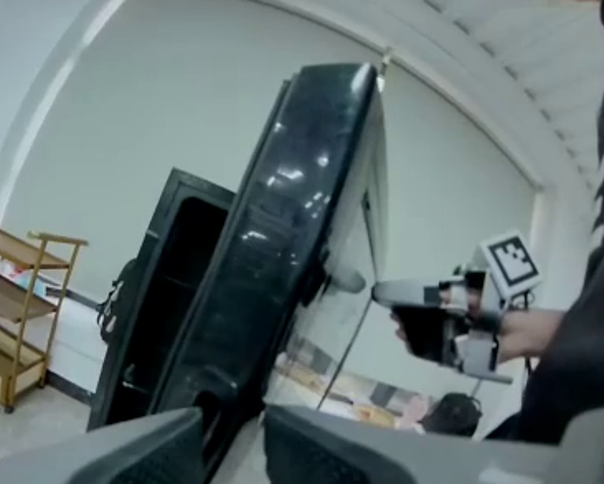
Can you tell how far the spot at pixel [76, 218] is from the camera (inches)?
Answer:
About 37.4 inches.
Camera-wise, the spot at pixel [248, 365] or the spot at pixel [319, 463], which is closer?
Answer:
The spot at pixel [319, 463].
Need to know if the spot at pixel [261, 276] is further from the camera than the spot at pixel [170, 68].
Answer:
No.
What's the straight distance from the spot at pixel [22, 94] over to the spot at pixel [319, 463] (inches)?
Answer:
About 70.1 inches.
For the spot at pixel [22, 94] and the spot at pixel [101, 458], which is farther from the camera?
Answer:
The spot at pixel [22, 94].
